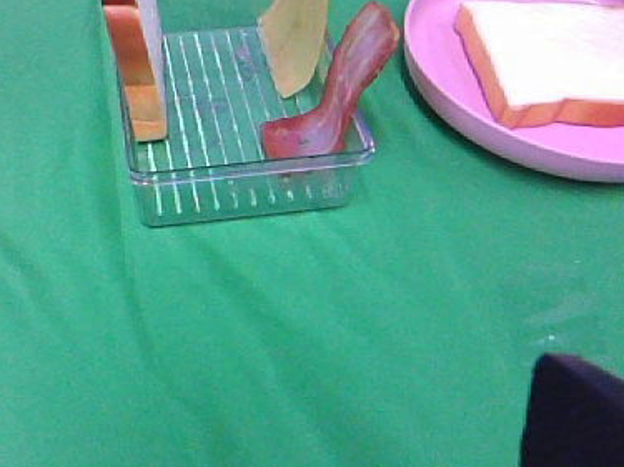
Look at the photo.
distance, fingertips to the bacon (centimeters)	36.1
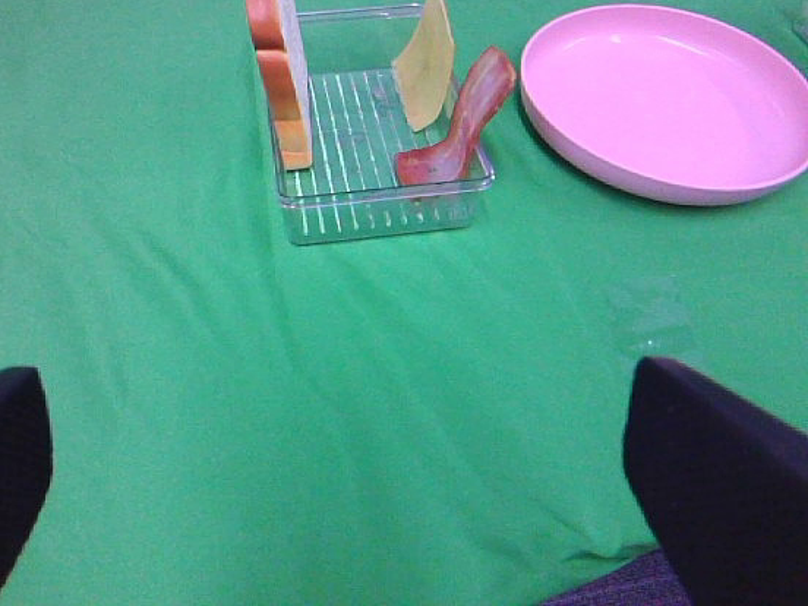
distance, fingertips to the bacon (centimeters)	36.1
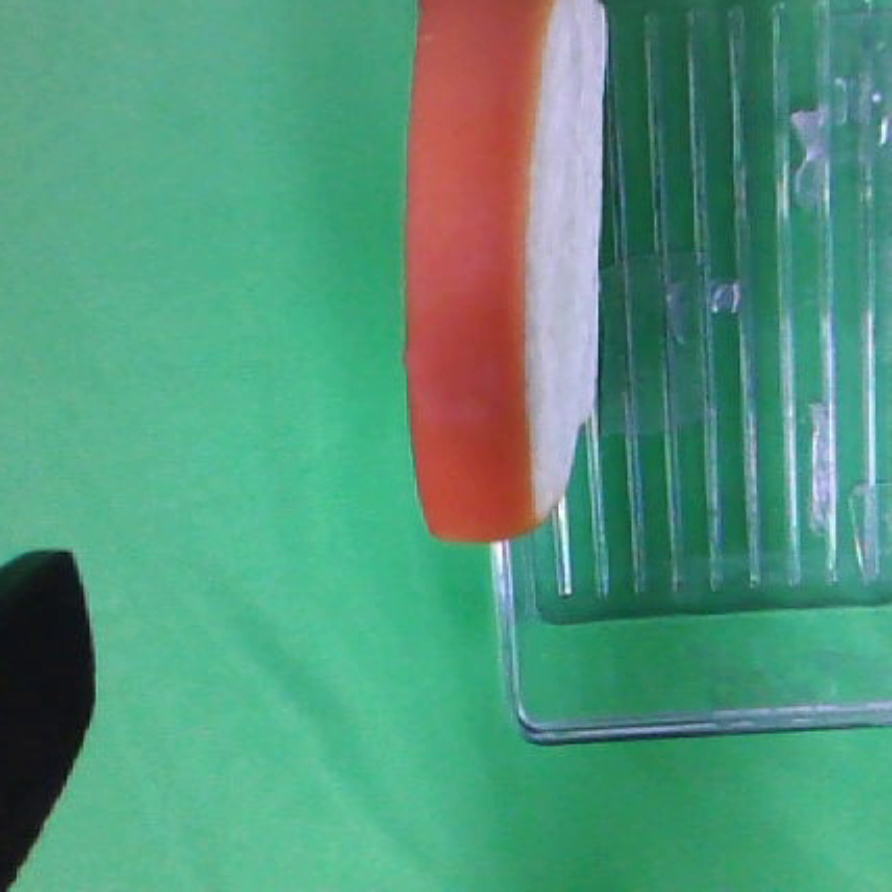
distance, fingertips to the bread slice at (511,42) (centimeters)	7.7
